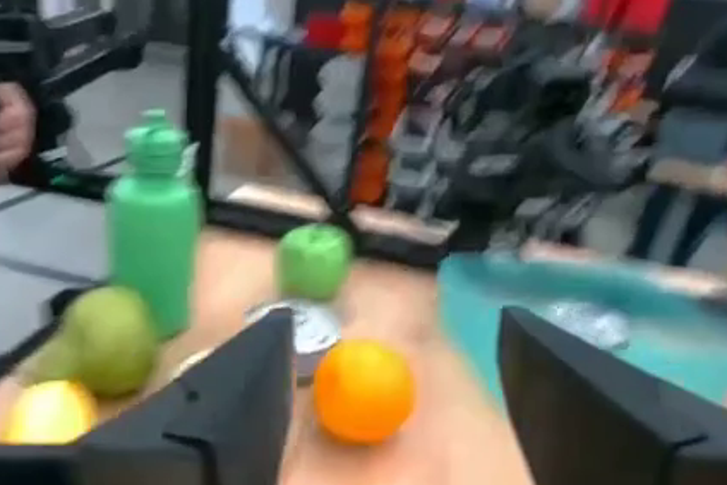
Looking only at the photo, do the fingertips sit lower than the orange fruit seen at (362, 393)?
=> No.
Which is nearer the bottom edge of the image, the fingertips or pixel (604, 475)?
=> Pixel (604, 475) is closer to the bottom edge than the fingertips.
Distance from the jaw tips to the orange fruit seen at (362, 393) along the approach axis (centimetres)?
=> 22.7 cm more.
